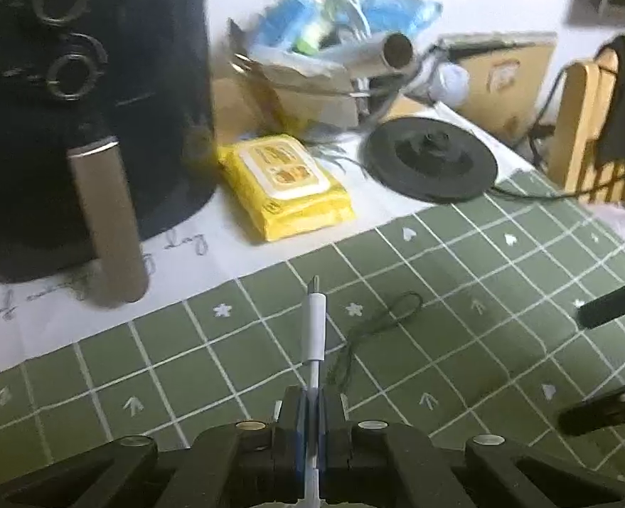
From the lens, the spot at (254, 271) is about 45 cm away.
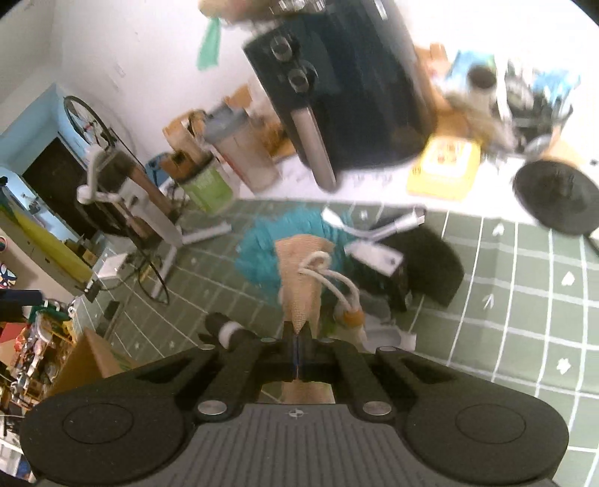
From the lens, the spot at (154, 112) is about 131 cm away.
